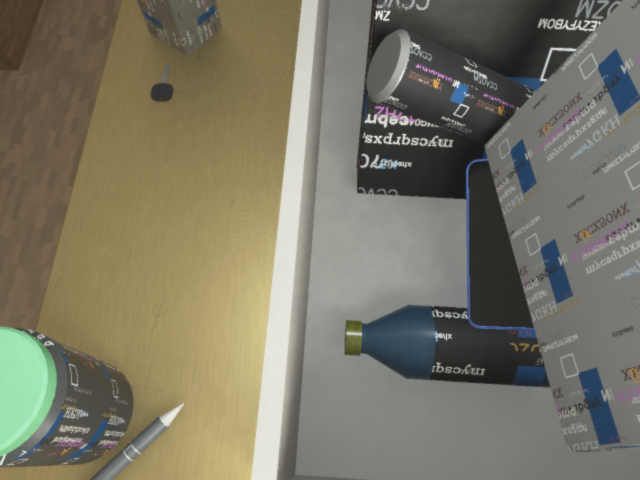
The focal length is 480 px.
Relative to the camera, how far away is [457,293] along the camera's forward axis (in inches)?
18.40

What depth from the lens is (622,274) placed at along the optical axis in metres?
0.247

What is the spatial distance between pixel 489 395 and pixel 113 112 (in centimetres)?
50.3

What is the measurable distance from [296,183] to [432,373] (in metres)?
0.216

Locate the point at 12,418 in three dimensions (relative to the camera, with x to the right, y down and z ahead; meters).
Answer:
(-0.180, 0.105, 0.281)

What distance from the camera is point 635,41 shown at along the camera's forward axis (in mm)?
253

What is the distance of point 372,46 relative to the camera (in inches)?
15.45

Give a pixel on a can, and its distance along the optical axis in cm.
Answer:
(442, 87), 33.9 cm

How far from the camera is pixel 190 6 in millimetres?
550

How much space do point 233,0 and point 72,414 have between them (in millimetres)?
539

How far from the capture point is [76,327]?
45.4 centimetres

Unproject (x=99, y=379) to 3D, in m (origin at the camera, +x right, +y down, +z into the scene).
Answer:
(-0.166, 0.105, 0.361)

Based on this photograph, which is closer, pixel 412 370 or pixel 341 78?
pixel 412 370

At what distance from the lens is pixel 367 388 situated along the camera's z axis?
1.411 ft

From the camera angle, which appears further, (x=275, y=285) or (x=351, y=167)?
(x=351, y=167)

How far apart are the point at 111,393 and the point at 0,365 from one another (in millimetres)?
99

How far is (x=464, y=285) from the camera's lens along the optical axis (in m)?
0.471

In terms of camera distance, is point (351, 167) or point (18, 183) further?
point (18, 183)
